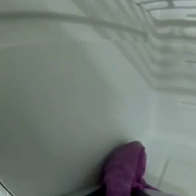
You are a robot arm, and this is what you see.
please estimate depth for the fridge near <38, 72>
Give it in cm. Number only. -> 6.3
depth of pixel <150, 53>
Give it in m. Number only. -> 0.158
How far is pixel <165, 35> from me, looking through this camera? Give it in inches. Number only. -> 5.9
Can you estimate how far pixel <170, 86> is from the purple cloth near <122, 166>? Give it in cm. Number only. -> 12.9
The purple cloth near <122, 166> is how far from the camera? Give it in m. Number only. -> 0.099
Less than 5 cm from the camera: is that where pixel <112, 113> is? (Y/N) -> N
